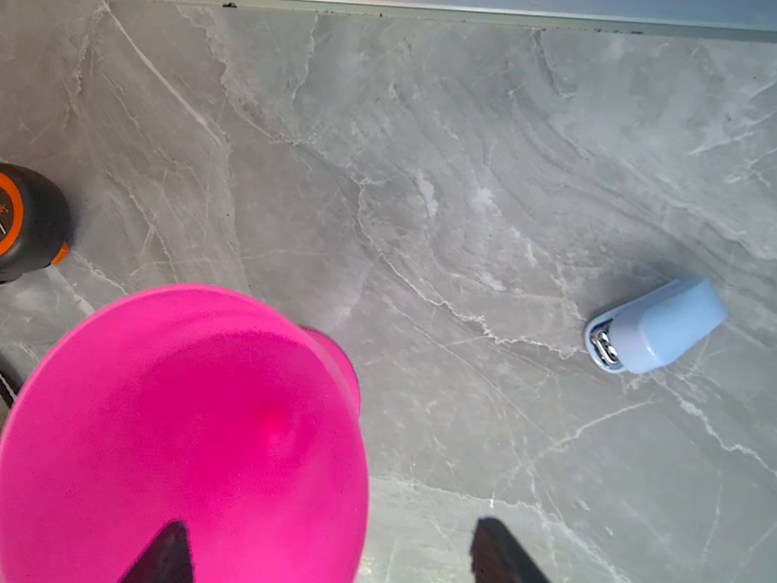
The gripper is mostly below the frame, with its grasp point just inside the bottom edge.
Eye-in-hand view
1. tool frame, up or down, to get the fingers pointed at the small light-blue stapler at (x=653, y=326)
down
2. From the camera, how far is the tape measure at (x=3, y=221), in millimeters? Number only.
254
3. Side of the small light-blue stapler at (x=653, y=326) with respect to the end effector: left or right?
right
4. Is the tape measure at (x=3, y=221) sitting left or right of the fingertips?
left
